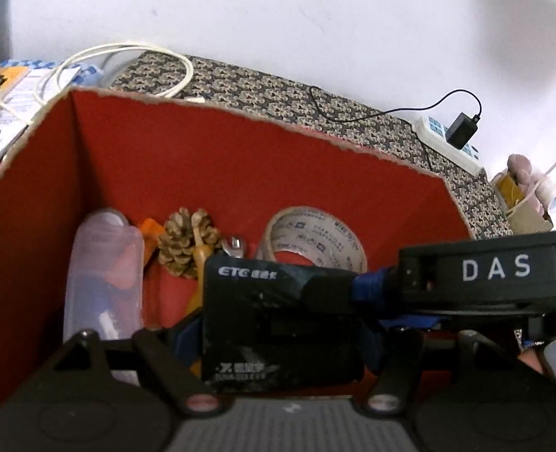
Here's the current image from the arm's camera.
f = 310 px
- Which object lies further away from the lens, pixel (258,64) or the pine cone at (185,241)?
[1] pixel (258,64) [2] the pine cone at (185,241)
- [1]
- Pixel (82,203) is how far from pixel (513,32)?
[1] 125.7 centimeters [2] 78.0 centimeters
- [2]
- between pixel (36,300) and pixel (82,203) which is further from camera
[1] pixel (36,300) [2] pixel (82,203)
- [2]
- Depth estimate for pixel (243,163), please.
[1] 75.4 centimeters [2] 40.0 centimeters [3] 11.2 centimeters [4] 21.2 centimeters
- [4]
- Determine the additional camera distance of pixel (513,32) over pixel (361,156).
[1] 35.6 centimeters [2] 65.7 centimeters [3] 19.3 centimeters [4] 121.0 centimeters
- [3]
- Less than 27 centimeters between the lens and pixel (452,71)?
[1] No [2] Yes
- [1]
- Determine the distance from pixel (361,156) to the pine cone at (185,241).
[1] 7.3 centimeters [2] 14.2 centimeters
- [2]
